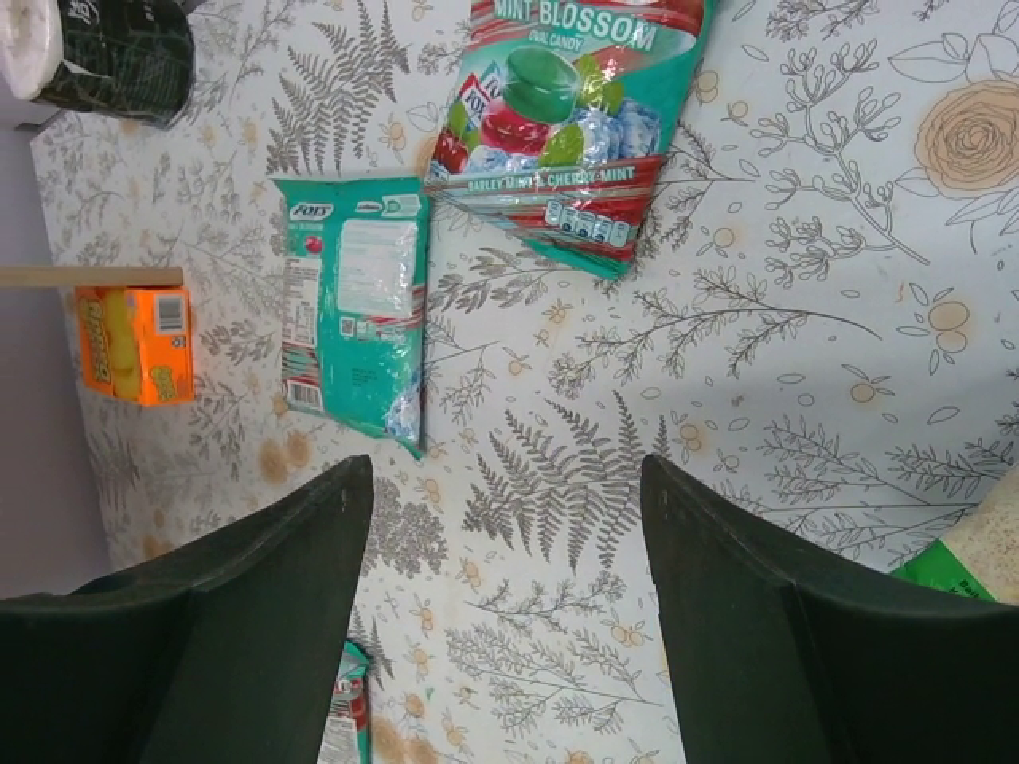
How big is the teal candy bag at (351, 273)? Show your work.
True size ≈ 15.7 cm
Endpoints: (351, 182), (351, 425)
Size in the image = 425 - 182 = 243 px
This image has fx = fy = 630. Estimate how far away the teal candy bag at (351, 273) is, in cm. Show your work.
Depth = focal length × true size / size in the image = 630 × 15.7 / 243 = 40.7 cm
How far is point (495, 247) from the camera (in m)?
0.357
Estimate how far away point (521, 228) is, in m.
0.318
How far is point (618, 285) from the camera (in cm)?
31.7
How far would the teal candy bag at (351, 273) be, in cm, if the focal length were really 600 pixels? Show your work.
Depth = focal length × true size / size in the image = 600 × 15.7 / 243 = 38.8 cm
